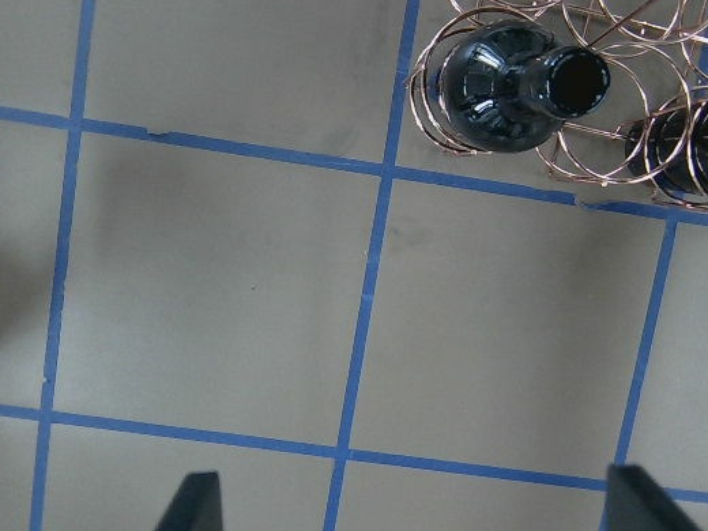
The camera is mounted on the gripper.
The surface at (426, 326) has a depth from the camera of 51.7 centimeters.
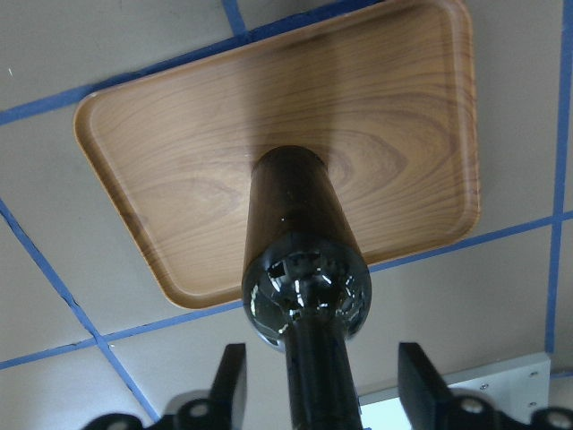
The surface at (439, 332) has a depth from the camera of 47.3 centimeters.
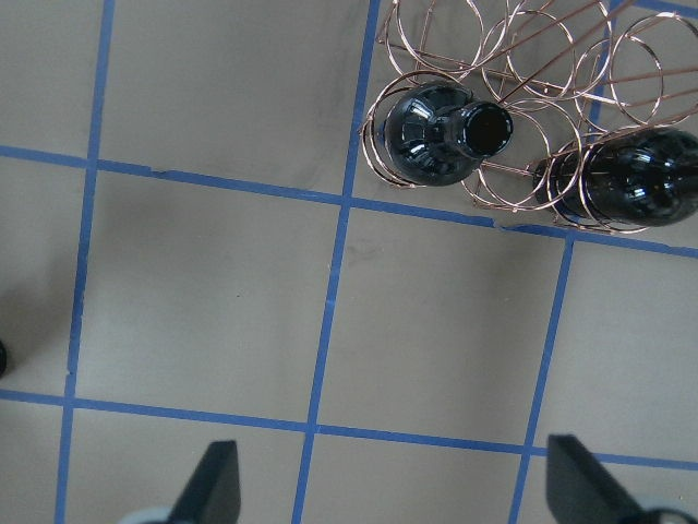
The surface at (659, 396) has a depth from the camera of 55.3 centimeters.
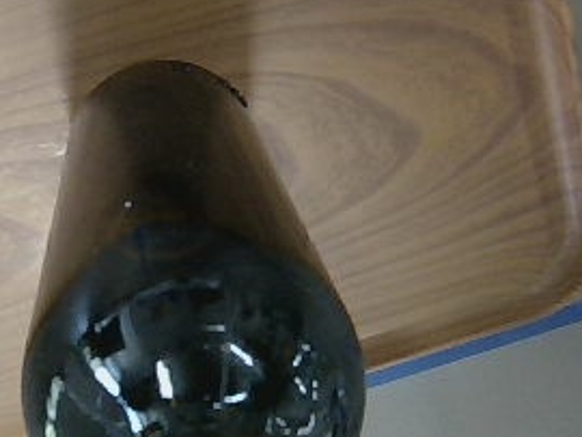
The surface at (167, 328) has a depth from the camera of 18.0 centimeters.
